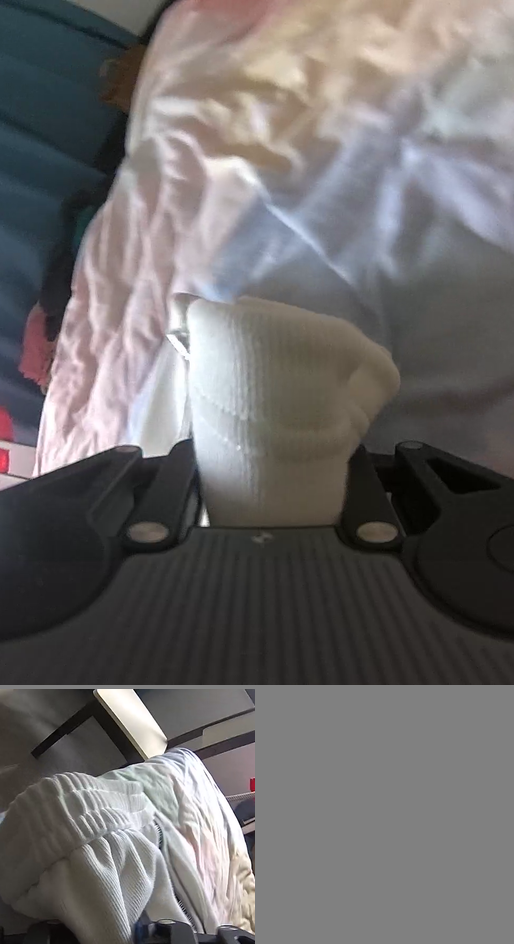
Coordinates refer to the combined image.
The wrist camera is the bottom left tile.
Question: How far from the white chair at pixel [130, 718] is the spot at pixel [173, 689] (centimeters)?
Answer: About 83.0 cm apart.

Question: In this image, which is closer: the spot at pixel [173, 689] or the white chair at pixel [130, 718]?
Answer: It's the white chair at pixel [130, 718].

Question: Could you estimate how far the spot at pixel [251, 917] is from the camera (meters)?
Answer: 0.630 m from the camera.

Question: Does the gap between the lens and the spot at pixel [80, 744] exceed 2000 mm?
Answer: no

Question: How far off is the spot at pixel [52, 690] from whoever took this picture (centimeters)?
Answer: It's about 153.7 cm away.

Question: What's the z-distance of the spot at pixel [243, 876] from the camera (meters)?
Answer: 0.636 m, roughly.

